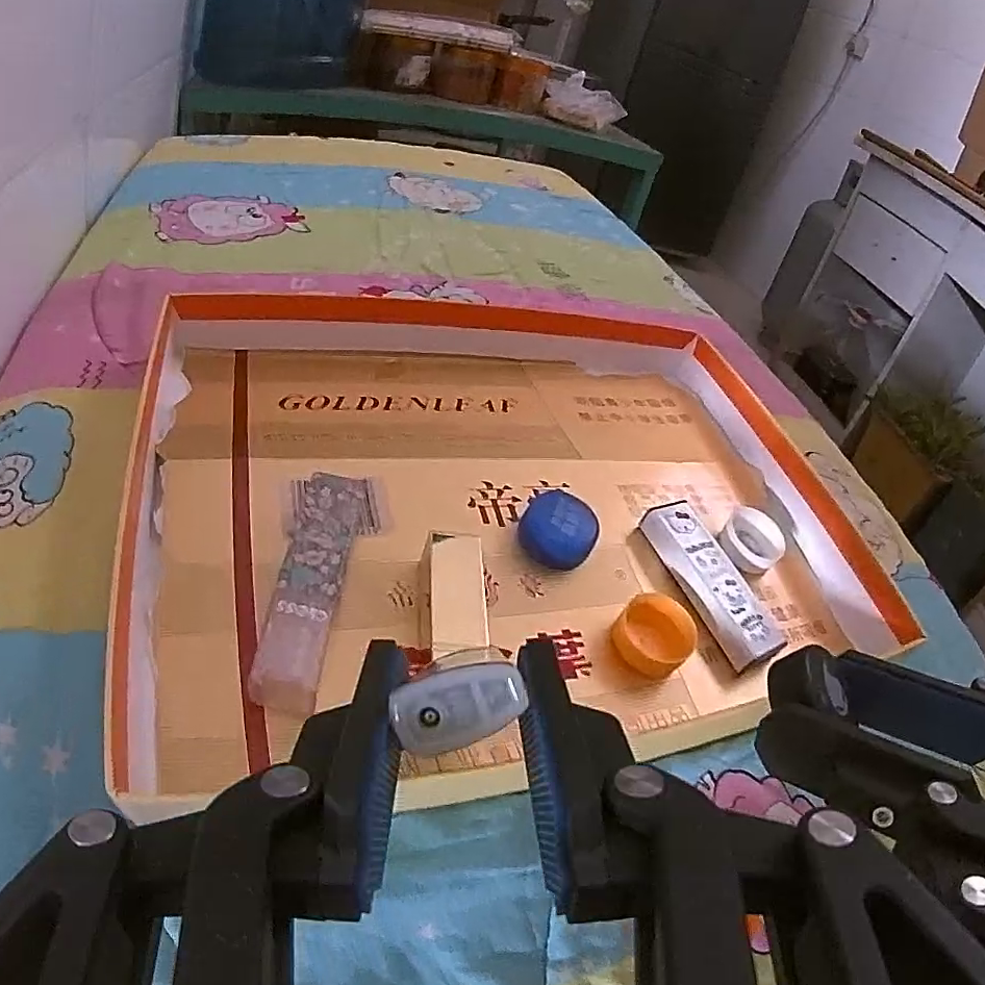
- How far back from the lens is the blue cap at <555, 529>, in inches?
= 9.2
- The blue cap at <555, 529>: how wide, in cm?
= 3.0
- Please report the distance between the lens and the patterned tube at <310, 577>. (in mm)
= 188
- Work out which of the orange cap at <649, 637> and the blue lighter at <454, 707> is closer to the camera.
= blue lighter
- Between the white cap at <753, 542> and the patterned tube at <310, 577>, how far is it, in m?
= 0.195
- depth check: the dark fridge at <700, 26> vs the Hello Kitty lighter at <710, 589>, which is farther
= dark fridge
